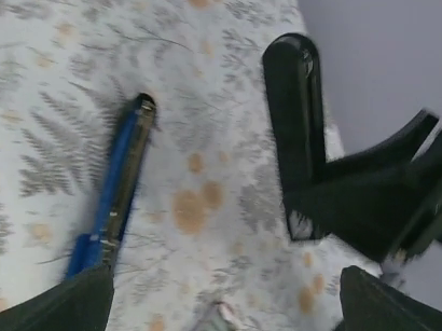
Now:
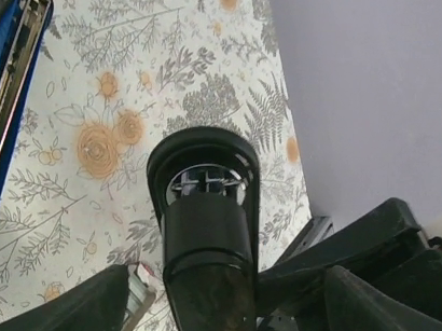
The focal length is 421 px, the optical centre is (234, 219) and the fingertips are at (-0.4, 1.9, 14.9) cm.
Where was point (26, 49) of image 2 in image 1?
[140, 141]
